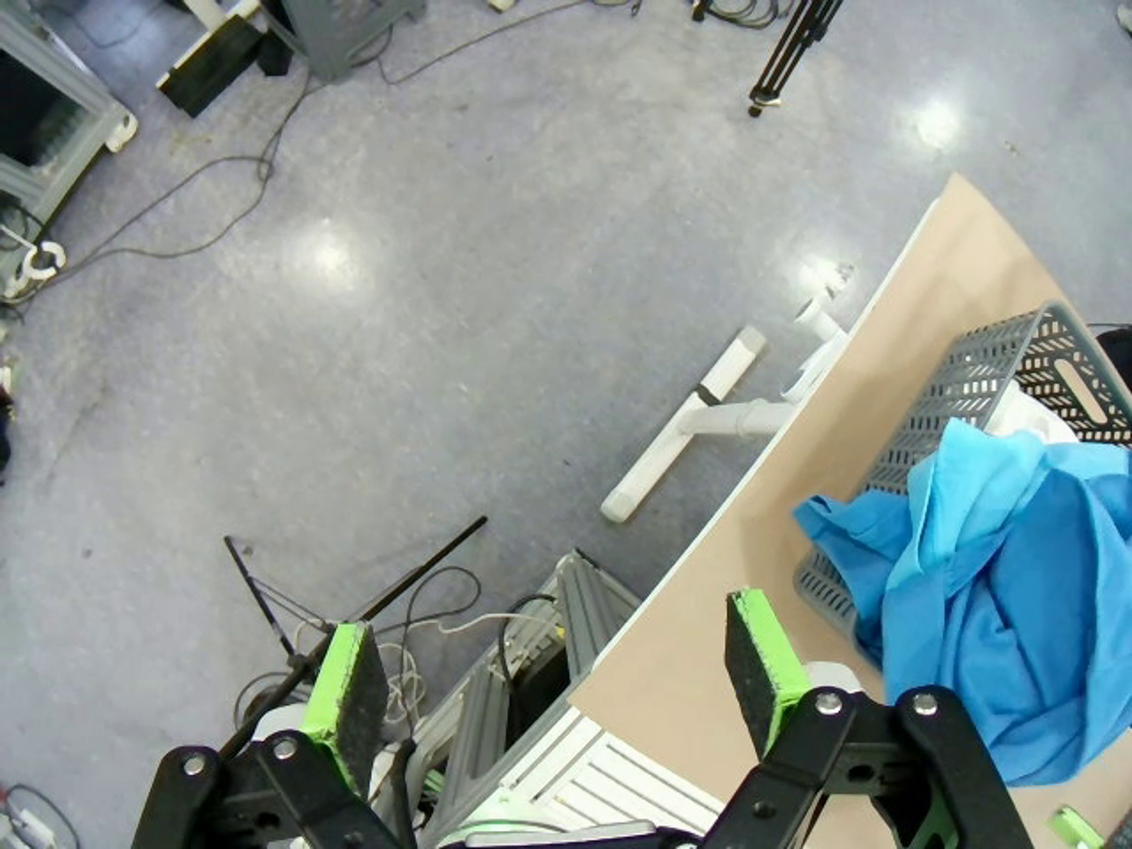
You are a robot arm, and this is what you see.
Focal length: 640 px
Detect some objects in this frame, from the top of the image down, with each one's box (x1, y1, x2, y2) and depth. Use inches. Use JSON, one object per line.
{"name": "black tripod", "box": [748, 0, 842, 117], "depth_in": 39.0}
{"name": "gray plastic basket", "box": [794, 301, 1132, 640], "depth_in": 16.5}
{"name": "white cloth", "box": [983, 380, 1077, 444], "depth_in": 16.7}

